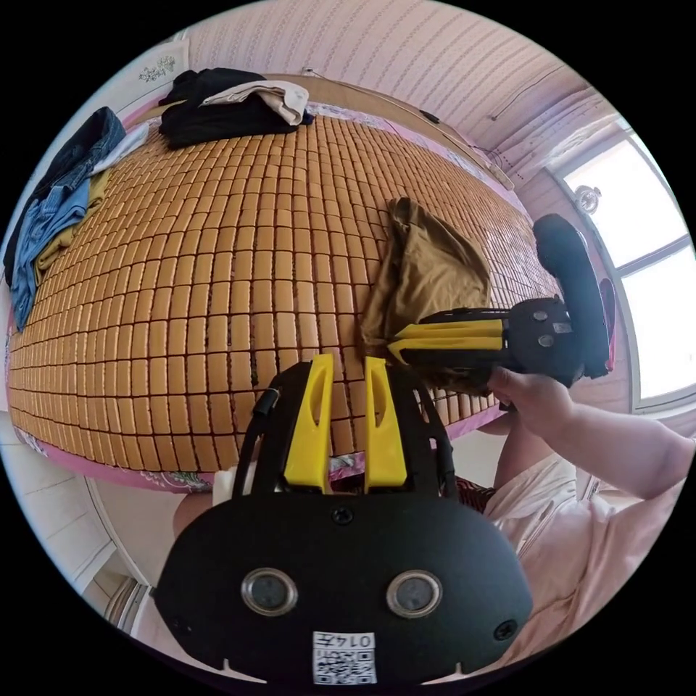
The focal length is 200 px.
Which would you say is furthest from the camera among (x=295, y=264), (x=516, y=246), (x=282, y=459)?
(x=516, y=246)

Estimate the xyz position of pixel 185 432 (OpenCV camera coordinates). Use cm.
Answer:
(-16.6, 7.7, 15.5)

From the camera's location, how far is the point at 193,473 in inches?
6.03

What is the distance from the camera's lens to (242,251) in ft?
0.67

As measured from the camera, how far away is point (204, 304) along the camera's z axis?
18.2cm

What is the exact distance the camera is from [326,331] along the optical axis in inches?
8.86

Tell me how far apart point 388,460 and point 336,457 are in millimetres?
163

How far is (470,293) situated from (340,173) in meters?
0.32

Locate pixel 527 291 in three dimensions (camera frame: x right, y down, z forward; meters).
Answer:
(0.539, -0.193, 0.463)

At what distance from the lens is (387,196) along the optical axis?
1.035 ft

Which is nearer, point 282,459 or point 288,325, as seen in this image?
point 282,459

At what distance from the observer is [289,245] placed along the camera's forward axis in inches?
8.83

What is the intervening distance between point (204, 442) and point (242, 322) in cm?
12.9

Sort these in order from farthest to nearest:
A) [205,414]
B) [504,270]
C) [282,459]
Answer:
[504,270] > [205,414] > [282,459]

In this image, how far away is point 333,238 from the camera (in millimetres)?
248

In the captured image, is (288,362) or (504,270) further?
(504,270)

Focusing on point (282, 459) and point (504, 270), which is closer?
point (282, 459)

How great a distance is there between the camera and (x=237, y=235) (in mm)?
204

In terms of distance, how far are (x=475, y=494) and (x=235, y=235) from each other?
62.1 cm

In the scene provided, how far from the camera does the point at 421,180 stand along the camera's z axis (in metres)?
0.38

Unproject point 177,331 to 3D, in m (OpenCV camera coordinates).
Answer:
(-0.183, -0.025, 0.168)

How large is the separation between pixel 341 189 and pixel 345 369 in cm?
30.0

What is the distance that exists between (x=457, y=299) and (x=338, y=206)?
24.2 centimetres
